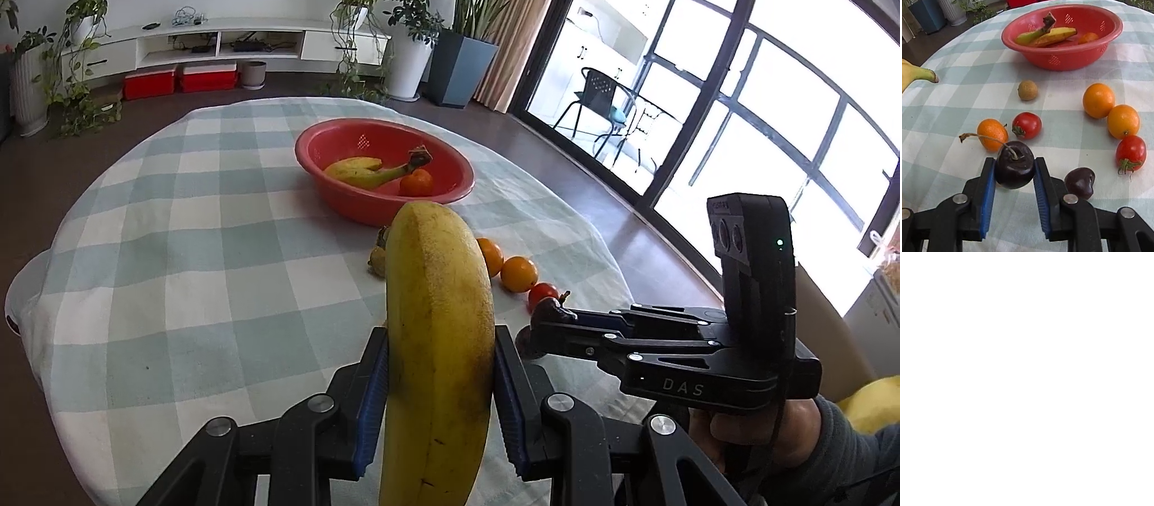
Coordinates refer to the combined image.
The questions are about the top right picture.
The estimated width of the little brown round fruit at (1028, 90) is 3 cm.
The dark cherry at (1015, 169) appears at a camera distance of 11 cm.
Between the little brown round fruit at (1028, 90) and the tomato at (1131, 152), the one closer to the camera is the tomato.
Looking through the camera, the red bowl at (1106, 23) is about 26 cm away.
